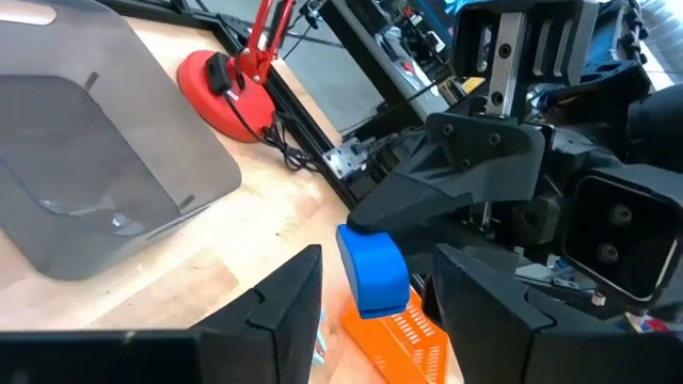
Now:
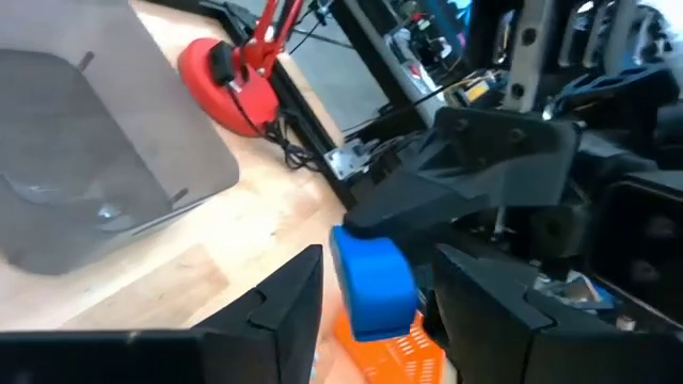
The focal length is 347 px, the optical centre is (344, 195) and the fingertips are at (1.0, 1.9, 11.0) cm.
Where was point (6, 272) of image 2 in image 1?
[34, 279]
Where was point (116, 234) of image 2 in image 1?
[132, 238]
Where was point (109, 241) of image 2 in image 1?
[125, 246]
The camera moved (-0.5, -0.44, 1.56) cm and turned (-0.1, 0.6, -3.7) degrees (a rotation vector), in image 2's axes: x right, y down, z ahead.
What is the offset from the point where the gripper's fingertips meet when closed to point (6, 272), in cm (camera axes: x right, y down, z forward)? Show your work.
Match in image 1: (34, 279)
Lens distortion: small
With the camera's turn undone = (34, 279) rotated by (0.1, -0.6, 3.7) degrees = (23, 259)
Disparity in x = 23 - 6 = 17 px
Pixels from centre = 23 - 344 = -321 px
Depth = (focal length * move right - pixels from centre * move ahead) / disparity = (347 * (-0.5) - (-321) * 1.56) / 17 = (-173.5 - (-500.76)) / 17 = 327.26 / 17 = 19.3 cm
Right of the camera: about -19.0 cm
Down from the camera: about 4.3 cm
Offset = (right, down, depth) - fingertips = (-19.0, 4.3, 19.3) - (1.0, 1.9, 11.0) = (-20.0, 2.4, 8.3) cm
Between the fingers? no
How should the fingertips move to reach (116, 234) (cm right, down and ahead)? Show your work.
Match in image 1: (132, 238)
Lens distortion: small
With the camera's turn undone = (132, 238) rotated by (0.1, -0.6, 3.7) degrees = (125, 224)
Disparity in y = 224 - 234 = -10 px
Pixels from centre = 224 - 195 = 29 px
Depth = (focal length * move down - pixels from centre * move ahead) / disparity = (347 * (-0.44) - 29 * 1.56) / (-10) = (-152.68 - 45.24) / (-10) = -197.92 / (-10) = 19.8 cm
Right of the camera: about -13.2 cm
Down from the camera: about 2.2 cm
Offset = (right, down, depth) - fingertips = (-13.2, 2.2, 19.8) - (1.0, 1.9, 11.0) = (-14.2, 0.3, 8.8) cm
Between the fingers? no
